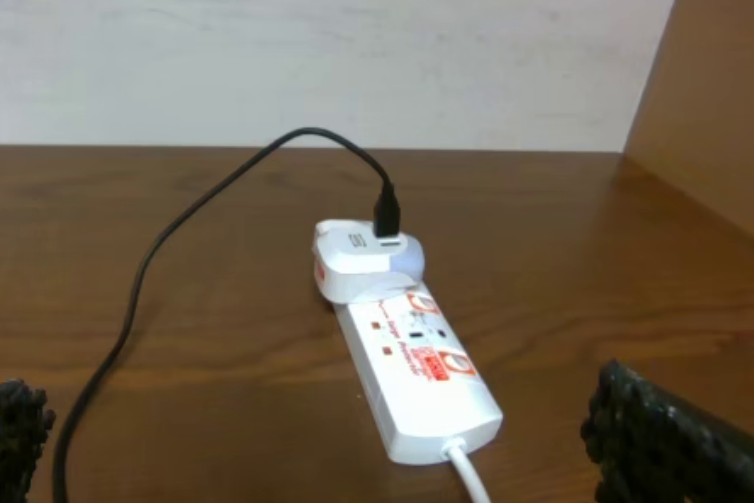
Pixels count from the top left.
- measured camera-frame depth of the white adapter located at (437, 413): 28.6 centimetres
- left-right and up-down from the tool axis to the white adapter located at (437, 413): right: 7.1 centimetres, then down: 13.7 centimetres
